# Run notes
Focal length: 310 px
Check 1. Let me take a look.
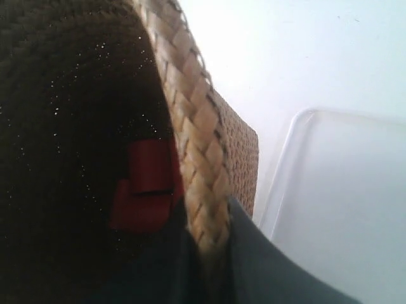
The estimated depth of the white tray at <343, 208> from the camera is 0.350 metres.
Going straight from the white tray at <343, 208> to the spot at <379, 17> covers 0.273 metres.
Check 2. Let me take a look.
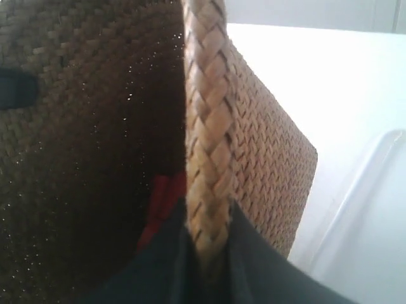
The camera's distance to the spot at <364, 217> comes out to 0.362 metres.
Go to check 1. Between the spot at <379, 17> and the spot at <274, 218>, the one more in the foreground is the spot at <274, 218>.
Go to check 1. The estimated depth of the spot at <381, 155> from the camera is 0.362 metres.
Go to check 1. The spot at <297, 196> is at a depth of 0.369 metres.
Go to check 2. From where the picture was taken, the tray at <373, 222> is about 0.355 metres away.
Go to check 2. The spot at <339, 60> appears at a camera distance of 0.550 metres.
